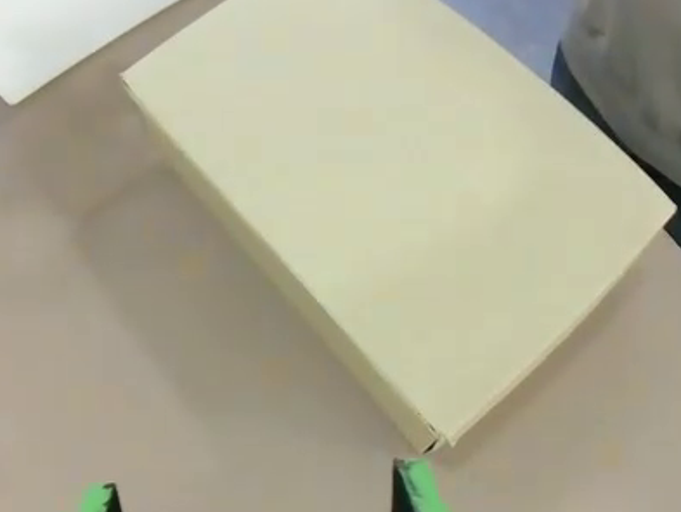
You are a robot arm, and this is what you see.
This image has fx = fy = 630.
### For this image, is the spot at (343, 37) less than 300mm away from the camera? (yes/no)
no

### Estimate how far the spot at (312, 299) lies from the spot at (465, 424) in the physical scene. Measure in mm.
That's roughly 117mm.

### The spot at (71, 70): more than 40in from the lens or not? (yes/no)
no

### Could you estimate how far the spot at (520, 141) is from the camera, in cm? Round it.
Roughly 39cm from the viewpoint.

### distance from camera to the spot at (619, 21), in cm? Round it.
58cm from the camera.

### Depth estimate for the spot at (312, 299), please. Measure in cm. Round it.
Its depth is about 38cm.

